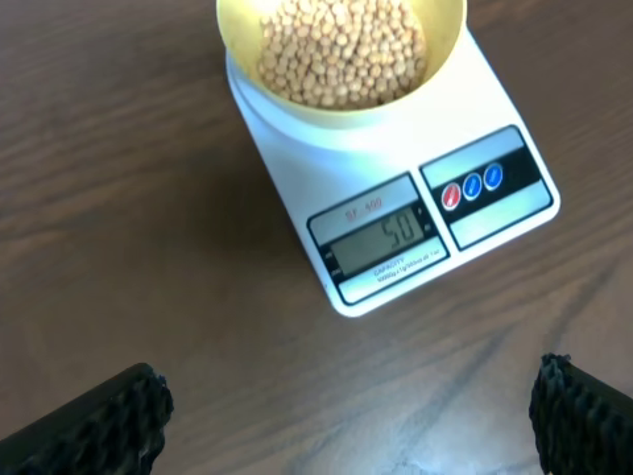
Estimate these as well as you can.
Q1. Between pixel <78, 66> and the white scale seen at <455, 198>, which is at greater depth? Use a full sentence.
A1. Between pixel <78, 66> and the white scale seen at <455, 198>, the more distant from the lens is pixel <78, 66>.

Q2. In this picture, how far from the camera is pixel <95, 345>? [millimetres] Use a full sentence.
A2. From the viewpoint of this photo, pixel <95, 345> is 257 millimetres away.

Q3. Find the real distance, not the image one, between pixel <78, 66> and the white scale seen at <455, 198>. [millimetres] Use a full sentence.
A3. Pixel <78, 66> and the white scale seen at <455, 198> are 260 millimetres apart.

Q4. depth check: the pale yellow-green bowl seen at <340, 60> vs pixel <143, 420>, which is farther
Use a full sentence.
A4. Between the pale yellow-green bowl seen at <340, 60> and pixel <143, 420>, the more distant from the lens is the pale yellow-green bowl seen at <340, 60>.

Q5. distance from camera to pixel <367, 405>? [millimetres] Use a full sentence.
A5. Pixel <367, 405> appears at a camera distance of 242 millimetres.

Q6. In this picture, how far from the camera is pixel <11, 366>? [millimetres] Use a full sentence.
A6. In this image, the depth of pixel <11, 366> is roughly 257 millimetres.

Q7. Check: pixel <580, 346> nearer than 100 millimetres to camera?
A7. No

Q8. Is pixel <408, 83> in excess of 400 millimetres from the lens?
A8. No

